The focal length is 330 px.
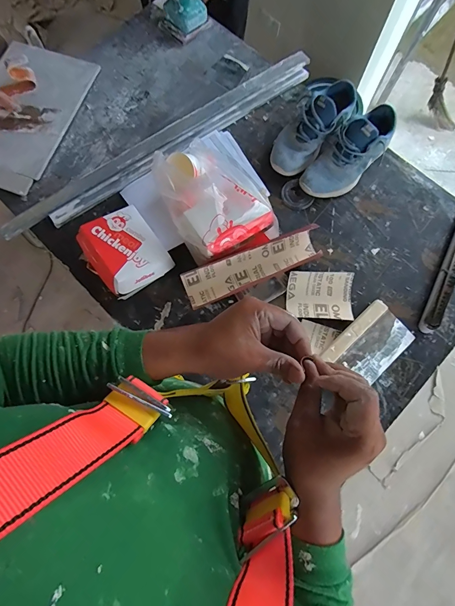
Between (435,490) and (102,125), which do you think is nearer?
(102,125)

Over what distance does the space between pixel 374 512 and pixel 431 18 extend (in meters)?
2.136

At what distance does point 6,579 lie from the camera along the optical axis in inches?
6.55

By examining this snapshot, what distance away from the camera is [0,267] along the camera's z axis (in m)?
1.565

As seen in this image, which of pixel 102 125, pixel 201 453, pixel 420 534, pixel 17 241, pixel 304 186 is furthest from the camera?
pixel 17 241

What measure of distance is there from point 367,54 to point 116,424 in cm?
165.6

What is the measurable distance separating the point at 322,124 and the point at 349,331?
46.7 centimetres

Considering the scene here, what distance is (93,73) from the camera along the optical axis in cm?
88.6

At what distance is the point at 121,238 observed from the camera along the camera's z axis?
693 millimetres

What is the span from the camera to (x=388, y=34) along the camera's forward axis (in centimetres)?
131.7

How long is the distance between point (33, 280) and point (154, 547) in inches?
64.29

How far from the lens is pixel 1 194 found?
81.1 centimetres

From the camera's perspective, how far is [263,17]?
1.564 metres

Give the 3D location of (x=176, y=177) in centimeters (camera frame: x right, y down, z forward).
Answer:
(-10.3, -25.7, 67.7)

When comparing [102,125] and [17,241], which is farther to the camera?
[17,241]

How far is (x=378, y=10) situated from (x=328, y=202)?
3.220ft

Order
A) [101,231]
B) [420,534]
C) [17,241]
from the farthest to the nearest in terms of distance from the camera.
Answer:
[17,241]
[420,534]
[101,231]

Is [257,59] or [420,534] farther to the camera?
[420,534]

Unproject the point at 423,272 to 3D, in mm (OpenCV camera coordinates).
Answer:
(448, -71, 759)

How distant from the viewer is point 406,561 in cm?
126.1

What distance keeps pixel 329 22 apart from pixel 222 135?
3.397 feet

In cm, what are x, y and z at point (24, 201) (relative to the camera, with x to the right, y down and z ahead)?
(-49.3, -24.6, 80.5)

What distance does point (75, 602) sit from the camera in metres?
0.179
